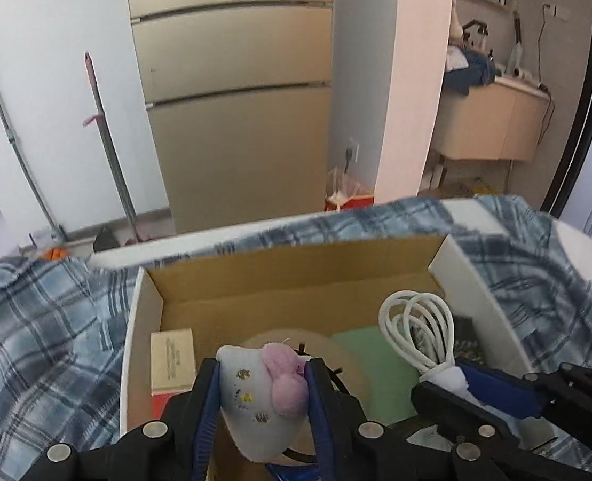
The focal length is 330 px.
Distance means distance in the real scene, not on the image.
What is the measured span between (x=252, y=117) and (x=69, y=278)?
2.450 ft

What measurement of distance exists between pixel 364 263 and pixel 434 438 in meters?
0.143

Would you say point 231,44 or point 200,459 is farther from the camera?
point 231,44

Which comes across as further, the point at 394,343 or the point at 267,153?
the point at 267,153

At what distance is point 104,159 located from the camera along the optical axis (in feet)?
4.132

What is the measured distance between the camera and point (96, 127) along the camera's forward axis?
115.6cm

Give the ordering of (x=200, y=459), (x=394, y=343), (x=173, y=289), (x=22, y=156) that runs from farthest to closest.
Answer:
(x=22, y=156), (x=173, y=289), (x=394, y=343), (x=200, y=459)

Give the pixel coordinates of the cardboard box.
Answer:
(143,328)

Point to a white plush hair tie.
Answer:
[260, 405]

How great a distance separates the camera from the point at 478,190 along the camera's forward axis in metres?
1.928

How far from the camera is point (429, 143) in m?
1.228

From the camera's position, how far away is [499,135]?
1.287 metres

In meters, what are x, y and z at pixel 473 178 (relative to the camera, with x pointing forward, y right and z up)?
(2.021, 1.237, 0.464)

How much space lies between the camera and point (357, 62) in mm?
1166

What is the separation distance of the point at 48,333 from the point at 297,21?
2.886 ft

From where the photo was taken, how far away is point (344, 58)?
1249 millimetres

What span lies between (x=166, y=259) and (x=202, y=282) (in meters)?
0.070

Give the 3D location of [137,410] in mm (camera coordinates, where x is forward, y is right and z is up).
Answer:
(143, -84, -89)

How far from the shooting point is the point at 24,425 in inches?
5.01
